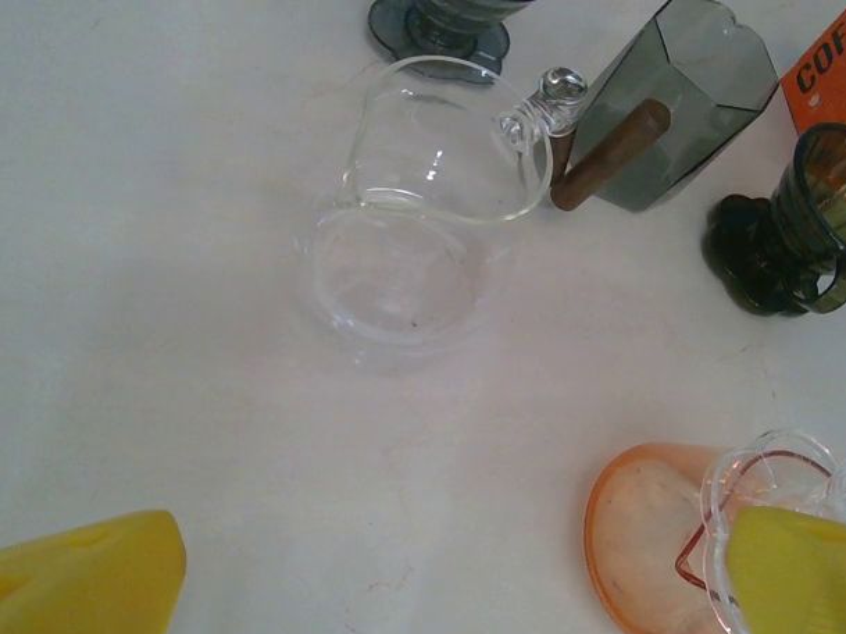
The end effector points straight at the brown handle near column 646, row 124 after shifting 0.10 m to the right and 0.05 m up.
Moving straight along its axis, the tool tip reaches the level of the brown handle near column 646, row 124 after 0.22 m.
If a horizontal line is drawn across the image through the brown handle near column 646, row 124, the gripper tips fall below it.
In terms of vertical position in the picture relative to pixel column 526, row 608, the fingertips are further up.
